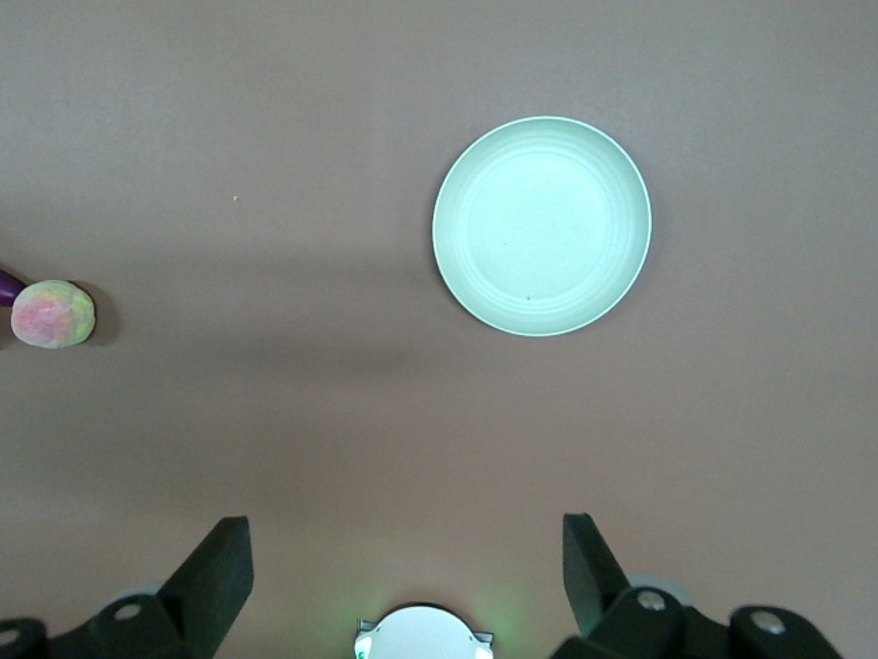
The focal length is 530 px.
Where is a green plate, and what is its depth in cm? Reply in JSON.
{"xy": [541, 227], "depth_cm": 57.0}
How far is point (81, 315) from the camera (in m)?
0.59
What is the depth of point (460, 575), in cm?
69.7
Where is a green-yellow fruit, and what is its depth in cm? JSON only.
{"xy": [52, 313], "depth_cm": 57.3}
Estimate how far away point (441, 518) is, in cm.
67.6
